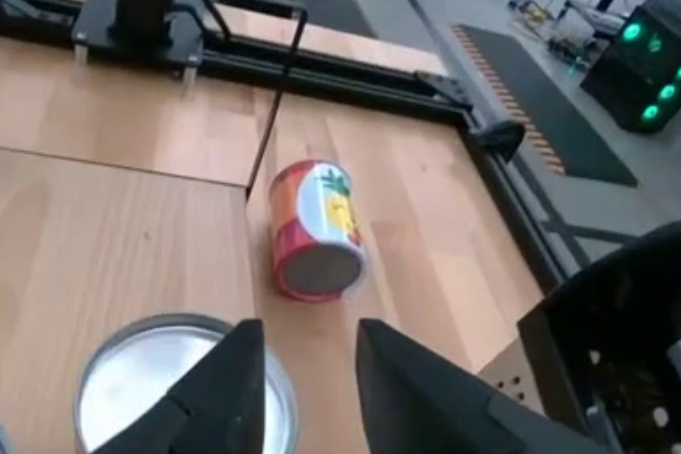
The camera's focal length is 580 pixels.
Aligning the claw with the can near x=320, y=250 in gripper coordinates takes 26 millimeters to the right and 75 millimeters down.
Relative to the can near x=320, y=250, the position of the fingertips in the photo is lower.
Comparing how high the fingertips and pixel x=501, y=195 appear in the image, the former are lower.
